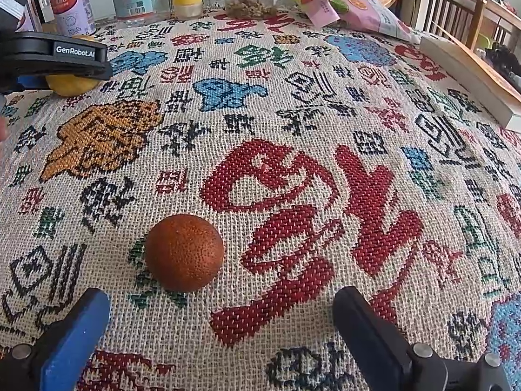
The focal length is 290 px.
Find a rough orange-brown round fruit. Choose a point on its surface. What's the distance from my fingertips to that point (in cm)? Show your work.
Where the fingertips would meet: pixel (220, 289), depth ≈ 12.9 cm
Rough orange-brown round fruit: pixel (184, 252), depth ≈ 10.8 cm
Ahead = object depth − fingertip depth = 10.8 − 12.9 = -2.1 cm
Right of the fingertips ≈ -1.4 cm
Down from the fingertips ≈ -2.0 cm
Total distance = √(ahead² + right² + down²) = √((-2.1)² + (-1.4)² + (-2.0)²) = 3.2 cm
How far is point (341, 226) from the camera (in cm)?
13.3
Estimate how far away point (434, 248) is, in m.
0.120
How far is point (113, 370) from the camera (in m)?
0.098
